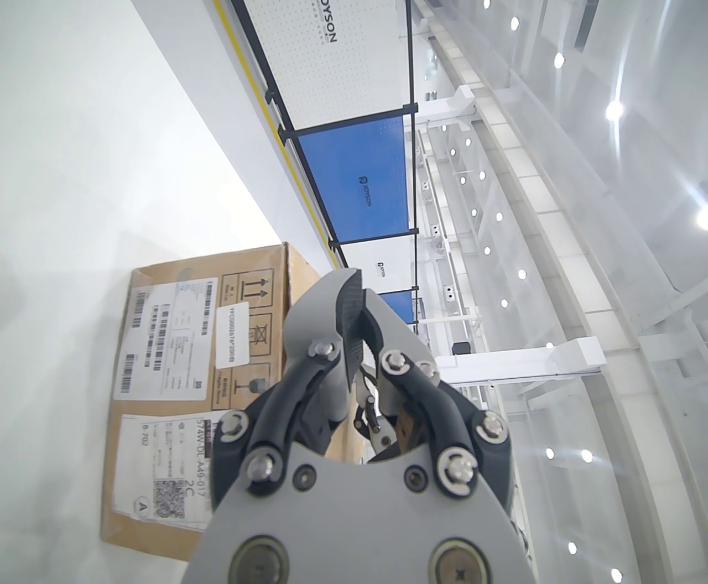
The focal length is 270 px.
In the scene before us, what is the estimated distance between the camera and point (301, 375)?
0.084 meters

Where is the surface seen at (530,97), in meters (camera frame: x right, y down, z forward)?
(3.503, -4.027, 5.145)

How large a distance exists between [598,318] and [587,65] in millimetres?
4068

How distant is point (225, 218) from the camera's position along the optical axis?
15.82 inches

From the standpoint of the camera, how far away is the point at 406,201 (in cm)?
298.6

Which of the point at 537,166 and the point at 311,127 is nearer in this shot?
the point at 311,127

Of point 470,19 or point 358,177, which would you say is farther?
point 470,19

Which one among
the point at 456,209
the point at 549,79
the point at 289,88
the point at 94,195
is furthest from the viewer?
the point at 456,209

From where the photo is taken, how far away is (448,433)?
0.215 ft

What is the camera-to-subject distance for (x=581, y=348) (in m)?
4.260

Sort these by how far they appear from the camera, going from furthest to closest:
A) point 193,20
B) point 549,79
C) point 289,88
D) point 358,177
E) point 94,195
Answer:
1. point 549,79
2. point 358,177
3. point 289,88
4. point 193,20
5. point 94,195

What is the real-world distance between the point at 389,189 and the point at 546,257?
13.872ft

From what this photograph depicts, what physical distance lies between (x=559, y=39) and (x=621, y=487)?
7.295 meters

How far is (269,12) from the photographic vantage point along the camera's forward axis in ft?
5.186

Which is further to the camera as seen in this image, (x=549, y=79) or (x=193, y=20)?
(x=549, y=79)

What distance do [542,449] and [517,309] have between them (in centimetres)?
294.1

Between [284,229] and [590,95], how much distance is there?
516.3 cm

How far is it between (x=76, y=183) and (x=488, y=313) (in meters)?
6.847

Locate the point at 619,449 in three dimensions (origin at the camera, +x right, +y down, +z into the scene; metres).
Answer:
(3.996, 2.429, 3.689)

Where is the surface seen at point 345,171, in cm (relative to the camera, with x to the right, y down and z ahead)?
(-14.2, -122.6, 265.6)

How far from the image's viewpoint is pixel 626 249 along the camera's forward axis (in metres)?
3.913

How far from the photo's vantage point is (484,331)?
20.456 ft

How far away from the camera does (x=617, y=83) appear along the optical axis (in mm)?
3245
